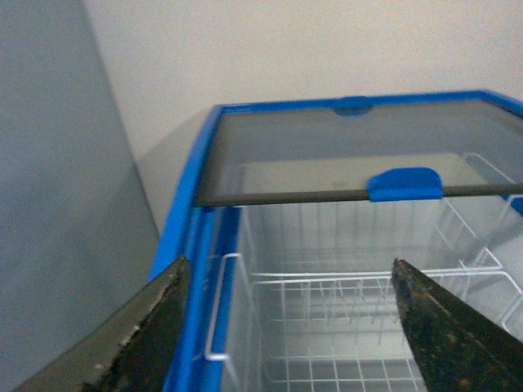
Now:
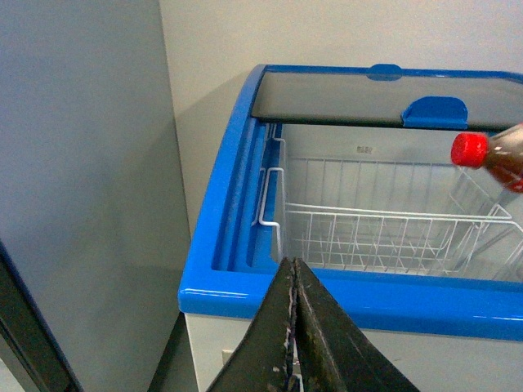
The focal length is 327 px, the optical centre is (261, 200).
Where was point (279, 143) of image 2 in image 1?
[238, 211]
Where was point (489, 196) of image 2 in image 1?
[476, 236]
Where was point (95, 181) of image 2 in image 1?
[39, 272]
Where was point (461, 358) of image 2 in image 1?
out of view
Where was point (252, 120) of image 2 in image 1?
[196, 208]
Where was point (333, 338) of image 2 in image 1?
on the gripper
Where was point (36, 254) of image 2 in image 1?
out of view
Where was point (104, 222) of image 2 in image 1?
[57, 310]
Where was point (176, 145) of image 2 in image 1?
[141, 190]
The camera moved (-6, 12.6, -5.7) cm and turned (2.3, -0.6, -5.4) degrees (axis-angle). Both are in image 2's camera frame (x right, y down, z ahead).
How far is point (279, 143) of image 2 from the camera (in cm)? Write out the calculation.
In image 1: (238, 211)
Lens distortion: small
Corrected for the turn = (238, 211) rotated by (-2.3, 0.6, 5.4) degrees = (240, 222)
Shift in y = 222 - 143 = 79 px
Pixels from centre = 222 - 200 = 22 px
Depth = (focal length * move down - pixels from centre * move ahead) / shift = (327 * 12.6 - 22 * (-5.7)) / 79 = (4120.2 - (-125.4)) / 79 = 4245.6 / 79 = 53.7 cm
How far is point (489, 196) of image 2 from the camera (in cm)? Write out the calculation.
In image 1: (476, 236)
Lens distortion: small
Corrected for the turn = (476, 236) rotated by (-2.3, 0.6, 5.4) degrees = (477, 270)
Shift in y = 270 - 196 = 74 px
Pixels from centre = 270 - 200 = 70 px
Depth = (focal length * move down - pixels from centre * move ahead) / shift = (327 * 12.6 - 70 * (-5.7)) / 74 = (4120.2 - (-399)) / 74 = 4519.2 / 74 = 61.1 cm
